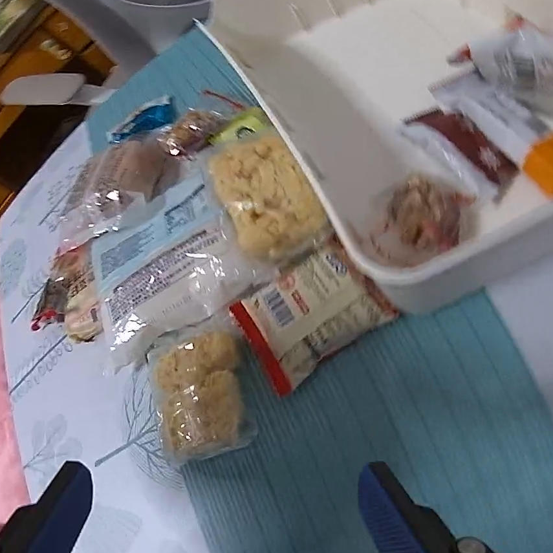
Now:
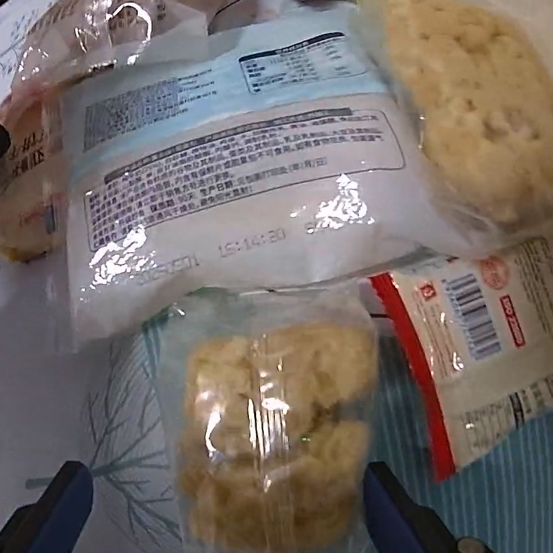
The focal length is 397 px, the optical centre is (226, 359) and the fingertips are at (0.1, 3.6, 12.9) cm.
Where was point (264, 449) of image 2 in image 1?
[187, 392]
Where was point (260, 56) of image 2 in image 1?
[173, 210]
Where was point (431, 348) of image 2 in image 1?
[263, 331]
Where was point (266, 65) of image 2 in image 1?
[175, 215]
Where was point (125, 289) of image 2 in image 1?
[129, 341]
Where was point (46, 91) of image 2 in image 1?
[78, 248]
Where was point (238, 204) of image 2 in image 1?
[167, 290]
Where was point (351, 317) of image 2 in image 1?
[217, 327]
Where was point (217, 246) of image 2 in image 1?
[162, 311]
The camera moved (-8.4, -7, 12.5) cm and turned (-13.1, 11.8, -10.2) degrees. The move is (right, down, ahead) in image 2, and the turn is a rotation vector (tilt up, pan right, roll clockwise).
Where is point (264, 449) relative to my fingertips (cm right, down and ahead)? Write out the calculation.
Same point in image 1: (187, 392)
Lens distortion: small
Corrected for the turn = (187, 392) rotated by (13.1, -11.8, 10.2) degrees = (104, 285)
Shift in y = 285 - 449 = -164 px
Pixels from centre = 285 - 359 = -74 px
Depth = (focal length * move down - pixels from centre * move ahead) / shift = (397 * (-7) - (-74) * 12.5) / (-164) = (-2779 - (-925)) / (-164) = -1854 / (-164) = 11.3 cm
Right of the camera = (x - centre x) * depth / focal length = (264 - 226) * 11.3 / 397 = 1.1 cm
Down from the camera = (y - centre y) * depth / focal length = (449 - 359) * 11.3 / 397 = 2.6 cm
Offset = (right, down, depth) - fingertips = (1.1, 2.6, 11.3) - (0.1, 3.6, 12.9) = (1.0, -1.0, -1.6) cm
Between the fingers? maybe
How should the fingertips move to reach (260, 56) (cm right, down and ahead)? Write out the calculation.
Same point in image 1: (173, 210)
Lens distortion: too large to triangulate
Depth by eye ≈ 12.1 cm
Right of the camera ≈ 1.4 cm
Down from the camera ≈ -11.8 cm
Offset = (right, down, depth) - fingertips = (1.4, -11.8, 12.1) - (0.1, 3.6, 12.9) = (1.3, -15.4, -0.8) cm
Between the fingers? no
